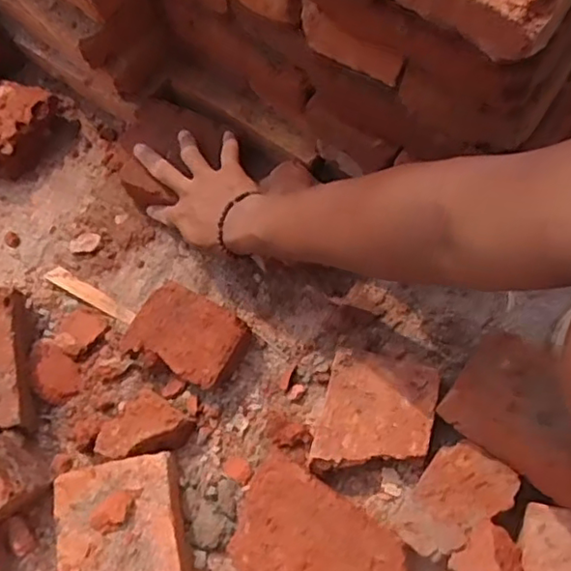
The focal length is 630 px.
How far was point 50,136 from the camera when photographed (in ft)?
2.468

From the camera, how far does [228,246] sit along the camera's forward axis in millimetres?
589

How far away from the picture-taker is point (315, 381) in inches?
24.72

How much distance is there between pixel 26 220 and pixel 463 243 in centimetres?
54.0

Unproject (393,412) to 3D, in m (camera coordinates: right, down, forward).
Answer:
(0.100, 0.115, 0.573)

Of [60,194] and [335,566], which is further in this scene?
[60,194]

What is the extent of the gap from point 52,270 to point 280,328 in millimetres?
260

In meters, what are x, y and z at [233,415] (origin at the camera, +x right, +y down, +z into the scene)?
(-0.050, 0.128, 0.634)

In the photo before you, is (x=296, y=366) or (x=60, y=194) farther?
(x=60, y=194)

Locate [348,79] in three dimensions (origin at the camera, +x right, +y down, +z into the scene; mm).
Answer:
(51, -164, 492)

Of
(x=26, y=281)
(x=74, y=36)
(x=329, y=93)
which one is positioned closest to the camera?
(x=329, y=93)

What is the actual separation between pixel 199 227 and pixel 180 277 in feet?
0.321

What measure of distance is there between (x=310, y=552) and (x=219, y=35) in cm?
47.6

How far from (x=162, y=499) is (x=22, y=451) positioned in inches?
5.54

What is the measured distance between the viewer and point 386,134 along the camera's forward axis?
1.699 feet

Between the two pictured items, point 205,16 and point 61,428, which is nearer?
point 205,16

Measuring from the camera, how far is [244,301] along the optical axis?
2.188 feet

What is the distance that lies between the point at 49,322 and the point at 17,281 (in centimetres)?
6.3

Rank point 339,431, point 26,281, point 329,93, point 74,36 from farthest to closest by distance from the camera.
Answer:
point 26,281 > point 74,36 > point 339,431 > point 329,93

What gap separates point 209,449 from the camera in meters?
0.628

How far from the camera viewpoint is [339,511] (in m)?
0.546

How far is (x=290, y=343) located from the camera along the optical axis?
0.646 meters

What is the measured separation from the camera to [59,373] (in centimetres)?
65.5
